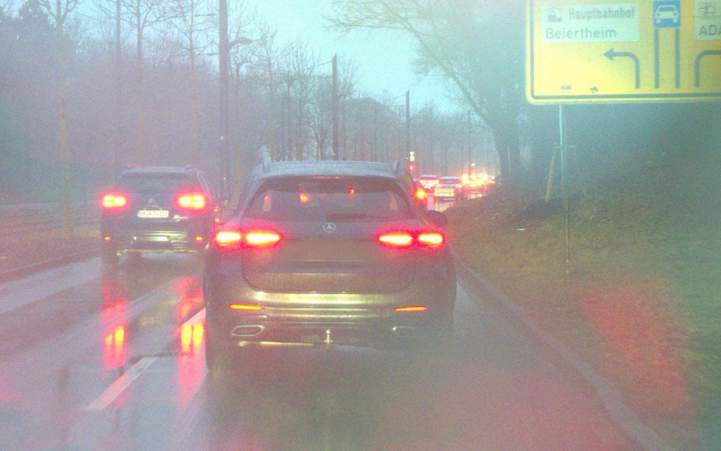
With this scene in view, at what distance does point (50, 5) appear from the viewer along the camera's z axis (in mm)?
34225

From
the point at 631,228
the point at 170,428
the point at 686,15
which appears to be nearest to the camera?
the point at 170,428

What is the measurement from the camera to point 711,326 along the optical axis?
560 inches

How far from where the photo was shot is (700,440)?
988cm

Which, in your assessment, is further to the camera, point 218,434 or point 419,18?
point 419,18

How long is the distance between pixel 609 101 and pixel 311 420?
407 inches

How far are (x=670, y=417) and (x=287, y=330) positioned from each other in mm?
2657

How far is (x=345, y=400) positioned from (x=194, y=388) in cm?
104

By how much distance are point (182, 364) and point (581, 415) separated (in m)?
2.72

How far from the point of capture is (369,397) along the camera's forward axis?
450 inches

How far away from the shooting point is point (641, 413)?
10728 millimetres

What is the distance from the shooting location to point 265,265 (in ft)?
37.7

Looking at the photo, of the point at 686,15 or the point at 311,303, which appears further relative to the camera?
the point at 686,15

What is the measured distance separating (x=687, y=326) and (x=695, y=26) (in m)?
7.04

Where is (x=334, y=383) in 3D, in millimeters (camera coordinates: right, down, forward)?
(-177, 1071, 11470)

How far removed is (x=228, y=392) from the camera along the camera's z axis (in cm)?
1144

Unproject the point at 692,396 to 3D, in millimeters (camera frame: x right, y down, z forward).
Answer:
(2156, 1106, 10946)

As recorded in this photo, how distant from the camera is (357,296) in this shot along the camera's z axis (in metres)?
11.5

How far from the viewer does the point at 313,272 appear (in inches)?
453

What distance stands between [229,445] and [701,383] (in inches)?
128

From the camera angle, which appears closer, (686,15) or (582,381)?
(582,381)

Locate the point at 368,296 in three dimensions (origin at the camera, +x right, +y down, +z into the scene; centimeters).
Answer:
(6, 48, 1150)

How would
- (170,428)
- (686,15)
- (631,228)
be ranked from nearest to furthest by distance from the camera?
1. (170,428)
2. (686,15)
3. (631,228)
